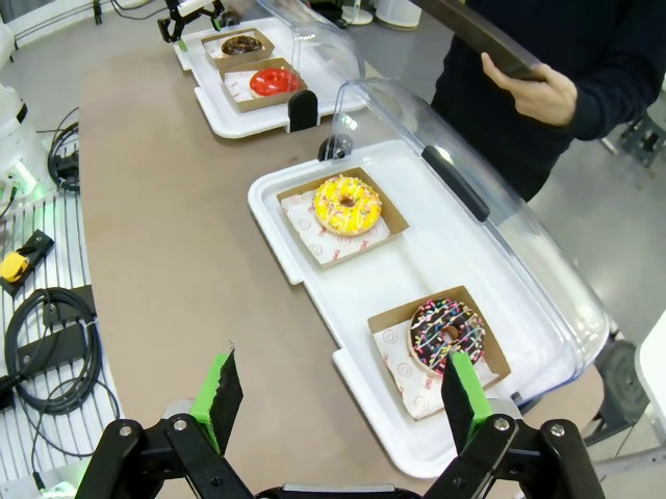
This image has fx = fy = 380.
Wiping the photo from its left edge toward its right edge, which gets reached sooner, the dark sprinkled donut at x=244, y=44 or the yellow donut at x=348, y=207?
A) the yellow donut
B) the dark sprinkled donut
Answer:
B) the dark sprinkled donut
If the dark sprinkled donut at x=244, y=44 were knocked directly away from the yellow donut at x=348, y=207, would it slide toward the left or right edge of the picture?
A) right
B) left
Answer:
B) left
